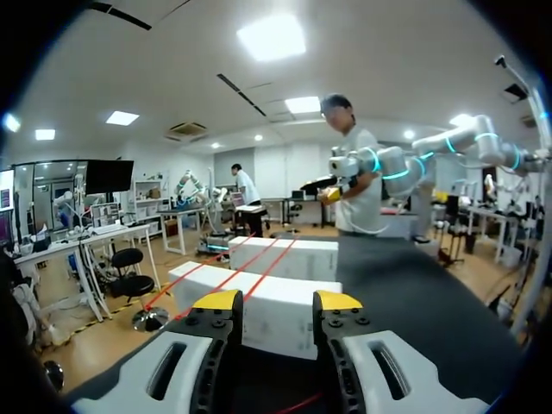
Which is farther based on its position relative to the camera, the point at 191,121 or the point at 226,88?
the point at 191,121

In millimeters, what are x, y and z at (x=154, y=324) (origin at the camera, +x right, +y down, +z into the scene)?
(-1032, 918, 1026)

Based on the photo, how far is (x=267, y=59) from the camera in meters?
1.616

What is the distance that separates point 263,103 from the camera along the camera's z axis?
2.908 metres

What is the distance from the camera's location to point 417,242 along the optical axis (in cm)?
197.9

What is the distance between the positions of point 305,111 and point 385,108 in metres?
1.671

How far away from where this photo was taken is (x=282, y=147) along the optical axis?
5.381 m

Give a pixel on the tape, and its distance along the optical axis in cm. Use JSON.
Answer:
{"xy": [254, 291], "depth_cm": 22.6}

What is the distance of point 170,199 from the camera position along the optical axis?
4.374 meters

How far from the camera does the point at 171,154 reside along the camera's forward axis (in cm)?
448.9

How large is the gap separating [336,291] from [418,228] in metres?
2.686

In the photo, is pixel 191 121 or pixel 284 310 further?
pixel 191 121

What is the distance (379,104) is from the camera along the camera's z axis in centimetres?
263.9

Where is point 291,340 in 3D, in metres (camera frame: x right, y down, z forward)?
(0.015, 0.174, 0.207)

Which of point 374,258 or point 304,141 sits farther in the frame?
point 304,141

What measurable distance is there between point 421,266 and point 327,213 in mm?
4751

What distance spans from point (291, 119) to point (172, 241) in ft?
12.514

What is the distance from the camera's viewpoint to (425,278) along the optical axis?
37.9cm
